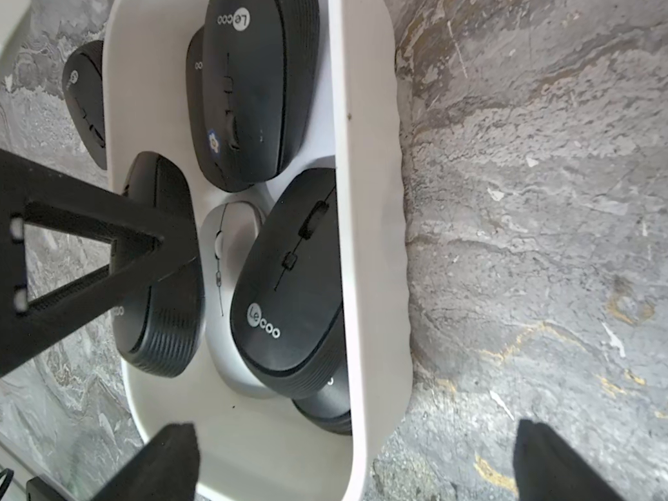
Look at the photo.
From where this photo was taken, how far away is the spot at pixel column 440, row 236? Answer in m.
Roughly 0.20 m.
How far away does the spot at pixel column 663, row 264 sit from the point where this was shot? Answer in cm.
Roughly 15 cm.
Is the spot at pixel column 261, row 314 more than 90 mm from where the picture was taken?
Yes.
